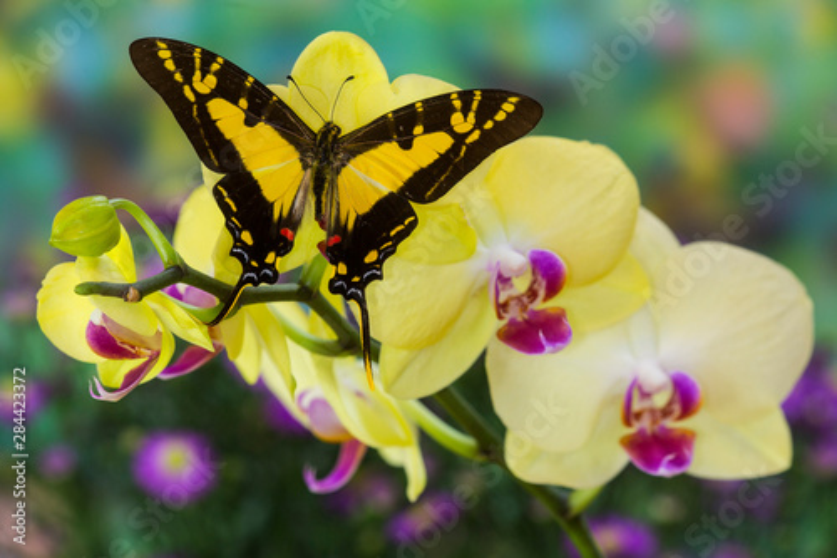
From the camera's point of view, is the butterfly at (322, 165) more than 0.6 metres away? No
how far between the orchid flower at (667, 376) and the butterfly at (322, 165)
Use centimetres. 10.0 centimetres
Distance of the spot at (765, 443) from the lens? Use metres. 0.313 metres
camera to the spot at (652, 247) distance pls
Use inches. 11.6 inches
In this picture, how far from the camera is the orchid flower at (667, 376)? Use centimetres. 30.8 centimetres
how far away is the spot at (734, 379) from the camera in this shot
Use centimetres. 31.0 centimetres
